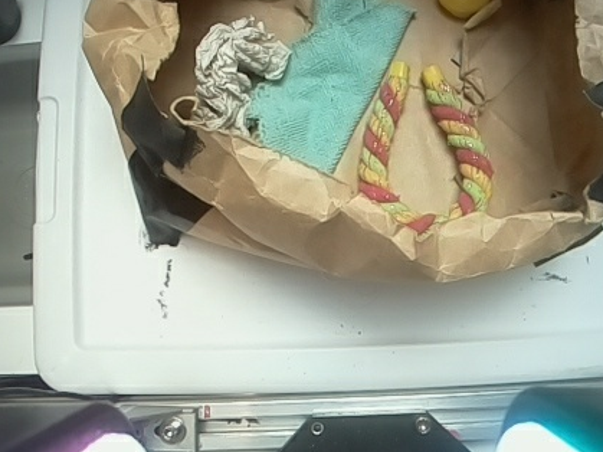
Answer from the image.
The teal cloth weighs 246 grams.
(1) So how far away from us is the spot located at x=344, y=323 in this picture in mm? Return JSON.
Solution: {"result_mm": 287}
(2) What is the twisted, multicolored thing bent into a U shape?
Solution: It looks like a piece of twisted rope.
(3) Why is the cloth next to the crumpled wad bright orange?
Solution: It's teal, not orange.
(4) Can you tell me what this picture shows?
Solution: An open brown paper container on a white surface holds a teal cloth, a crumpled wad, a twisted multicolored rope and part of a yellow object, with a gripper at the bottom edge.
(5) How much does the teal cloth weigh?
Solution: The teal cloth weighs 246 grams.
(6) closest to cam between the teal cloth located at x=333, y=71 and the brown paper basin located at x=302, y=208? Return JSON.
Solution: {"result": "brown paper basin"}
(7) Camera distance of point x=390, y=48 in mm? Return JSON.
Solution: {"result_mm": 308}
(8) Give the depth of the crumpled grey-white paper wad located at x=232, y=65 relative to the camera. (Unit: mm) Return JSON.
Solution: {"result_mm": 266}
